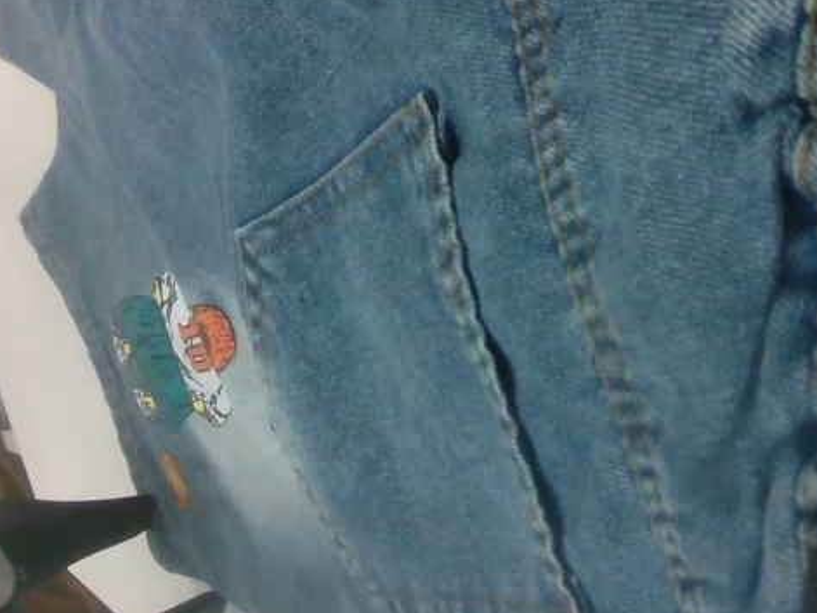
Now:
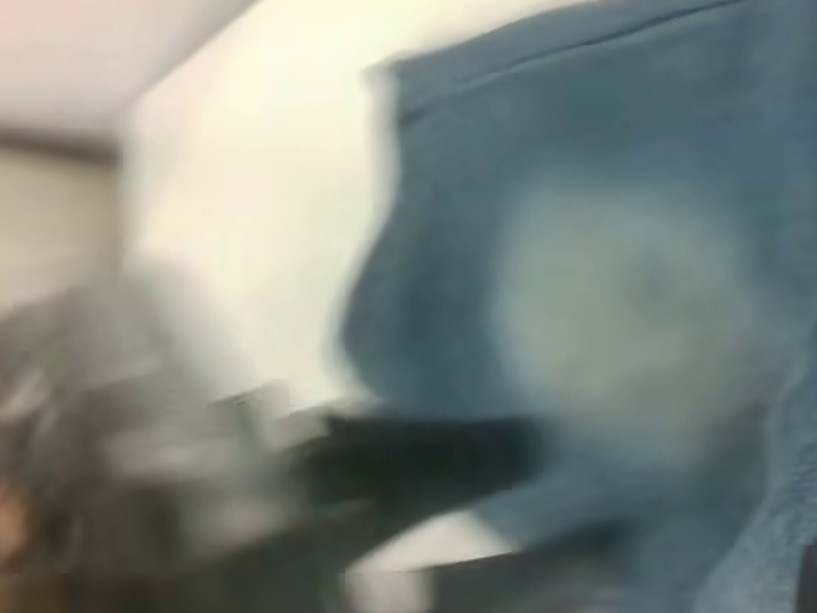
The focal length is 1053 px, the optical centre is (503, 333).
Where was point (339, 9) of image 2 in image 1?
out of view
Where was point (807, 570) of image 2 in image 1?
on the gripper
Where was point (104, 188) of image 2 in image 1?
out of view
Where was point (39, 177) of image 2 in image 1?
out of view
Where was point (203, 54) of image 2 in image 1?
out of view
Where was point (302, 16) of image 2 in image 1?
out of view
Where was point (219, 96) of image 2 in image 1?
out of view
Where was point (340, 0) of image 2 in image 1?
out of view
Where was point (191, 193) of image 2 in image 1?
out of view
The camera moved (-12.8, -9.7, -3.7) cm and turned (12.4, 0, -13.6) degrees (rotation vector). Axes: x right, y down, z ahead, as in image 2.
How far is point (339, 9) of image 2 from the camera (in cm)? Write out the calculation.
Match in image 1: out of view, so can't triangulate
Estimated depth ~ 56.9 cm
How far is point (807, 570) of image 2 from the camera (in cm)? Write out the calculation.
Match in image 1: it moves with the camera, so can't triangulate
Estimated depth ~ 12.1 cm
